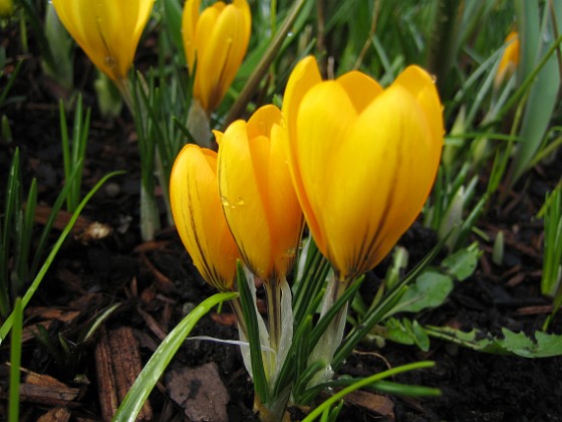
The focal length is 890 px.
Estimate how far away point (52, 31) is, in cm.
32.9
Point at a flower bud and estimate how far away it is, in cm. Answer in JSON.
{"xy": [259, 192], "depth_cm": 16.7}
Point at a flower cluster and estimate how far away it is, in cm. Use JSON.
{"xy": [311, 184], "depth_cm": 15.6}
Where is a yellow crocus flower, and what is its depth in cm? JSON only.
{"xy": [361, 158], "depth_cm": 14.9}
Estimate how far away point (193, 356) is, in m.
0.225
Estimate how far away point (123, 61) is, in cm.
23.7
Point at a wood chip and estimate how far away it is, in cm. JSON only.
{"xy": [126, 365], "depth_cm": 22.1}
